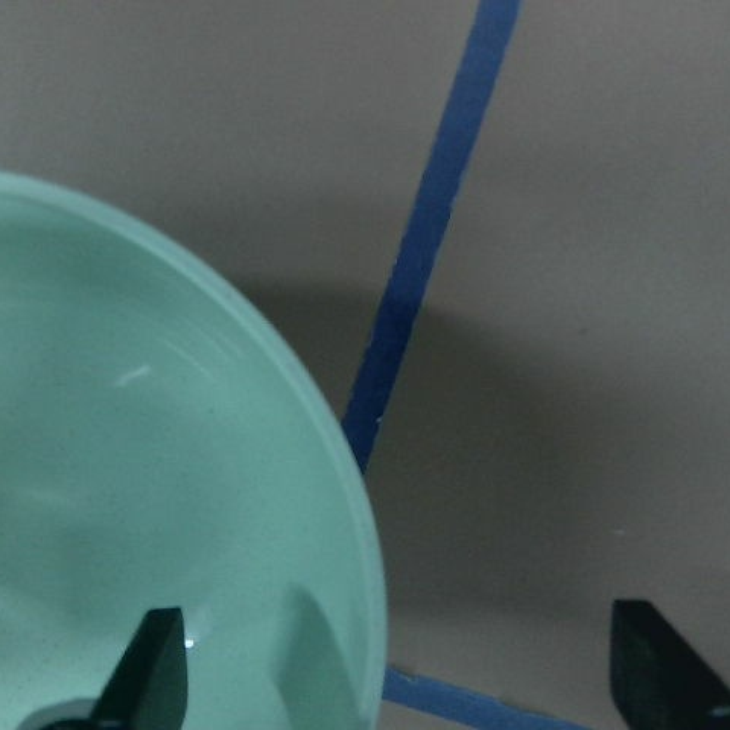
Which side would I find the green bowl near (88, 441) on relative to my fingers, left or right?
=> left
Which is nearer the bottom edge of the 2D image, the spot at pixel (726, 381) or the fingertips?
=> the fingertips
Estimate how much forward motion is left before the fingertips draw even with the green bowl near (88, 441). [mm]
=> 19
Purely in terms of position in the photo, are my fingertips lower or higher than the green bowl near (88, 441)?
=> lower
